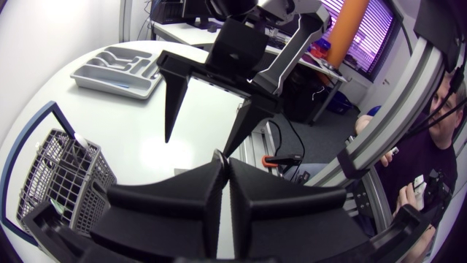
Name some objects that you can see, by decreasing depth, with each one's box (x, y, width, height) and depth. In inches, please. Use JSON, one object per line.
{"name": "orange pillar", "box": [326, 0, 43, 68], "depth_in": 62.4}
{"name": "white desk", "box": [151, 21, 196, 102], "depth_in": 41.2}
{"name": "black computer monitor", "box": [182, 0, 40, 29], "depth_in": 40.4}
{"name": "gray cutlery tray", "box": [71, 47, 91, 52], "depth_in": 18.8}
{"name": "white desk", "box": [0, 41, 243, 217], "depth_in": 15.1}
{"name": "orange black clamp", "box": [262, 154, 41, 20], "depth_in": 14.6}

